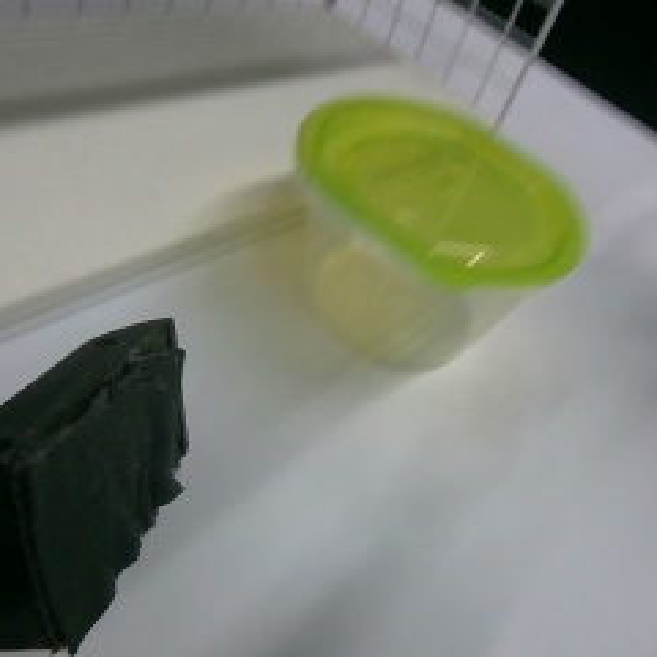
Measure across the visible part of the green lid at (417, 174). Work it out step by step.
Actual size ≈ 10.0 cm
Opposite edges: (322, 107), (561, 276)
Size in pixels = √((561 - 322)² + (276 - 107)²) = 293 px
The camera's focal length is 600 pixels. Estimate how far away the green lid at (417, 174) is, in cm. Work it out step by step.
Distance = focal length · actual size / size in pixels = 600 · 10.0 / 293 = 20.5 cm
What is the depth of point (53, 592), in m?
0.061
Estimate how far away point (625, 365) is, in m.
0.273
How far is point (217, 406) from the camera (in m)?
0.184
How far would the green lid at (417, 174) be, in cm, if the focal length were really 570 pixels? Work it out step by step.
Distance = focal length · actual size / size in pixels = 570 · 10.0 / 293 = 19.5 cm
